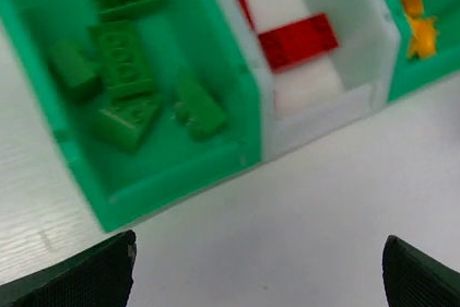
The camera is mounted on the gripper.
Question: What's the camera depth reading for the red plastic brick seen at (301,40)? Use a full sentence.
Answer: The distance from the camera to the red plastic brick seen at (301,40) is 34.5 centimeters.

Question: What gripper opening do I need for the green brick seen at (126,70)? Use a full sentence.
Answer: To grasp the green brick seen at (126,70), the gripper must open about 3.0 centimeters.

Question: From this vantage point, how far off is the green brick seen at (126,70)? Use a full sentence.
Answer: By my estimate, the green brick seen at (126,70) is 29.2 centimeters from the camera.

